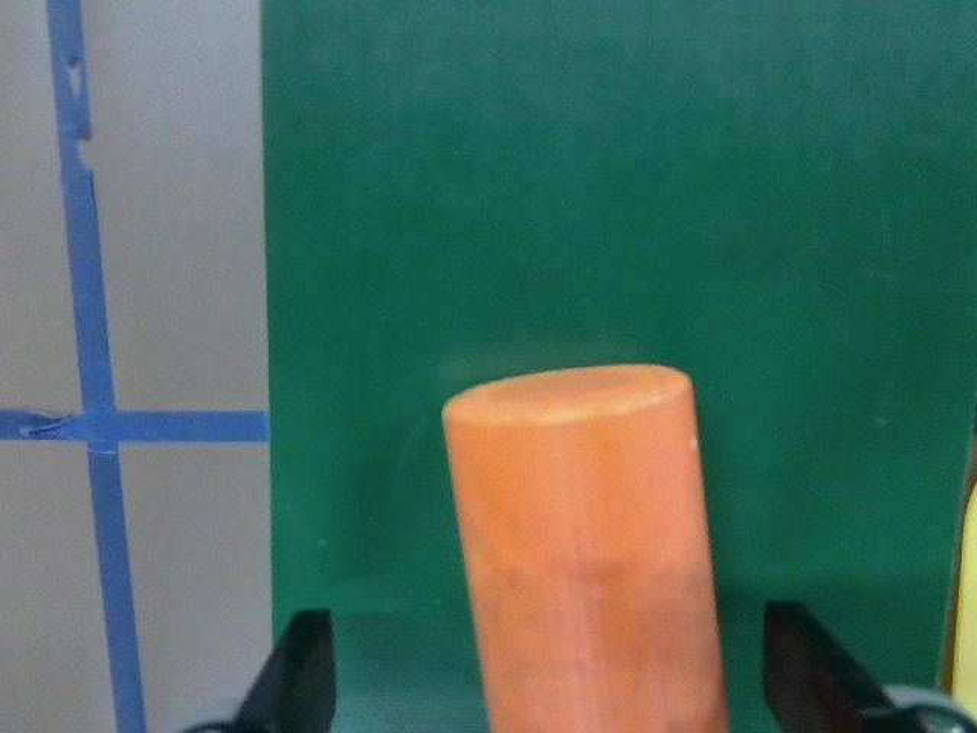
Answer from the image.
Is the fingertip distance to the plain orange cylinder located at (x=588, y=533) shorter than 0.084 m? yes
